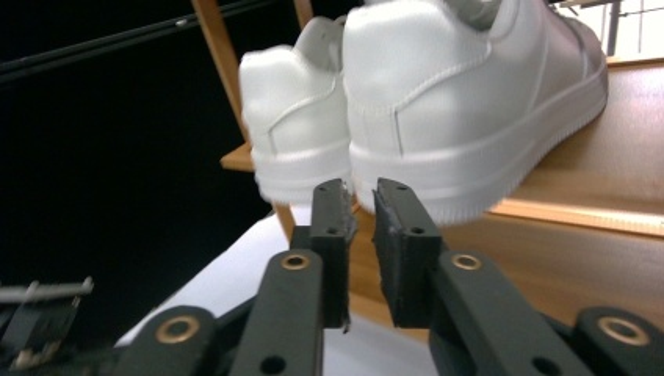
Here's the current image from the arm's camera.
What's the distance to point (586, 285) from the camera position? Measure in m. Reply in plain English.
Seen from the camera, point (586, 285) lies at a depth of 0.322 metres.

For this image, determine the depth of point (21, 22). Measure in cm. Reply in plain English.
From the lens, point (21, 22) is about 81.5 centimetres away.

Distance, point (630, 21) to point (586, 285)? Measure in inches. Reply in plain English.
Point (586, 285) lies at a distance from point (630, 21) of about 59.4 inches.

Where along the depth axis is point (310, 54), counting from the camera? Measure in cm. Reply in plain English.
The camera is separated from point (310, 54) by 26.4 centimetres.

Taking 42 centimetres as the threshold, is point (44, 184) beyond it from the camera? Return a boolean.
True

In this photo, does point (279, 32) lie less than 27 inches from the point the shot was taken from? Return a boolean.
False

